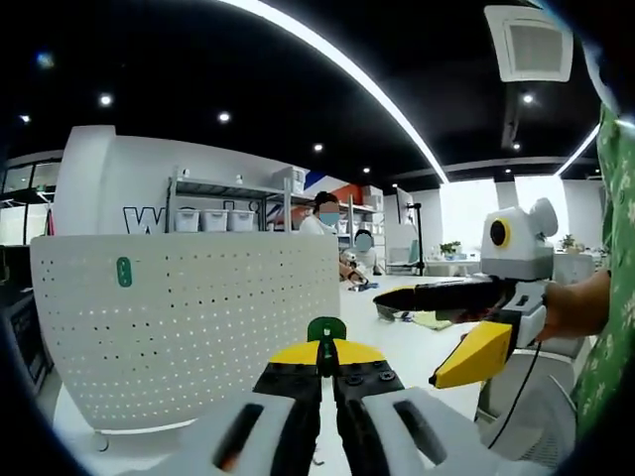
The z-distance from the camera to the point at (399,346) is 60.2cm.
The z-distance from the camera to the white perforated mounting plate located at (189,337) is 27.7cm.
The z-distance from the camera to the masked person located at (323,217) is 183.4cm.
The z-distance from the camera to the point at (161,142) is 191.9cm.
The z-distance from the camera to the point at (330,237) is 55.1cm.
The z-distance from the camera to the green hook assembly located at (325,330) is 11.9cm.
